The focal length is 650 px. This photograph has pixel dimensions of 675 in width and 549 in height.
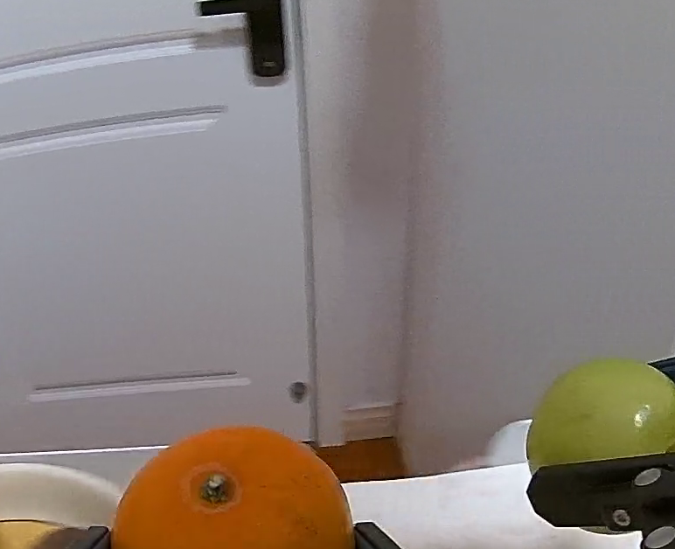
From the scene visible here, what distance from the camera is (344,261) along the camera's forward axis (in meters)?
1.27

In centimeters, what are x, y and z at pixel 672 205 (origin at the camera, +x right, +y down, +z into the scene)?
(25.0, -6.0, 44.1)

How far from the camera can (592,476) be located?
150 mm

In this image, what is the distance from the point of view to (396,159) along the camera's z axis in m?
1.19

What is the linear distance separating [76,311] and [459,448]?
77.4cm

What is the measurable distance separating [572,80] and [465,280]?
0.43m

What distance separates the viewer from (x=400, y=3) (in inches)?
41.83

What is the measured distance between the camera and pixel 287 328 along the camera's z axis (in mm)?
1319

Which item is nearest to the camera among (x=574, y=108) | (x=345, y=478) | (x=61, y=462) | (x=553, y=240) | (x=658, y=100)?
(x=61, y=462)

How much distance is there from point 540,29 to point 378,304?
0.79 meters

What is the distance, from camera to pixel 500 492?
1.131 ft

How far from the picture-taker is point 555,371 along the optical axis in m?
0.66

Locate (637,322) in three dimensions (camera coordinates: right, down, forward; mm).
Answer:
(249, 30, 499)

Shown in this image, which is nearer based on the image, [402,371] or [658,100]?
[658,100]

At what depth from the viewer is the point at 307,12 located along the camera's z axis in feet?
3.43

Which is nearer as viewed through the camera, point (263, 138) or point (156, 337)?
point (263, 138)

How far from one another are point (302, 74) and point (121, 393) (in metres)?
0.76

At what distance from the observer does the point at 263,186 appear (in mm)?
1177

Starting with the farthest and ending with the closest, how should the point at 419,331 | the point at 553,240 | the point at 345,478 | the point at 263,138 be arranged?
the point at 345,478, the point at 419,331, the point at 263,138, the point at 553,240

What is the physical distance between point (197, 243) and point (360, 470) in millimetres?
618

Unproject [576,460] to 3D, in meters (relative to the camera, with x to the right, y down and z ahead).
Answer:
(0.068, 0.049, 0.169)

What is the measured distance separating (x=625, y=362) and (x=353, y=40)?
99.5 centimetres
